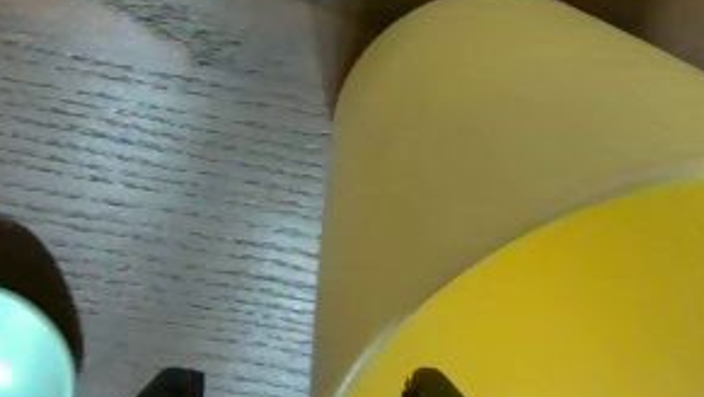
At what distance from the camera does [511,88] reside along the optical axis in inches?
3.72

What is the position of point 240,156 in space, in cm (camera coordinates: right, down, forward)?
(-2.3, -0.9, 16.0)

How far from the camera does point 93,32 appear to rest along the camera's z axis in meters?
0.142

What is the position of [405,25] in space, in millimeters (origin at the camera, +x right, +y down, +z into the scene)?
(9, -31, 142)

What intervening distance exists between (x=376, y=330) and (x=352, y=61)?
0.086 meters

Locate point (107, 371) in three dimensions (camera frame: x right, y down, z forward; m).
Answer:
(-0.059, 0.041, 0.188)

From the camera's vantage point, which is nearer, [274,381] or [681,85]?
[681,85]

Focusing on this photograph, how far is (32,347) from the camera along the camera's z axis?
17.0 cm

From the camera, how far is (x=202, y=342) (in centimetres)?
18.5

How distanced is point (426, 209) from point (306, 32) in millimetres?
75

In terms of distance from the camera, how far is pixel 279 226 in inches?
6.70

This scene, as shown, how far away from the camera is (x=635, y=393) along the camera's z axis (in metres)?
0.132

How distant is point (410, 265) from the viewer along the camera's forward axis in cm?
7.7

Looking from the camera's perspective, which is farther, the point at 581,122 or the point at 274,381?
the point at 274,381

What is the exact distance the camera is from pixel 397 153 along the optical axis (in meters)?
0.098

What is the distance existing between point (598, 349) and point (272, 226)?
0.069 meters

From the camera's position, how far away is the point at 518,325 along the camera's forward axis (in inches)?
5.74

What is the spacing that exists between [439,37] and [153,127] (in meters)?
0.062

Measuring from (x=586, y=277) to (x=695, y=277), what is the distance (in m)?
0.021

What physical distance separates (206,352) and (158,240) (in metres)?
0.033
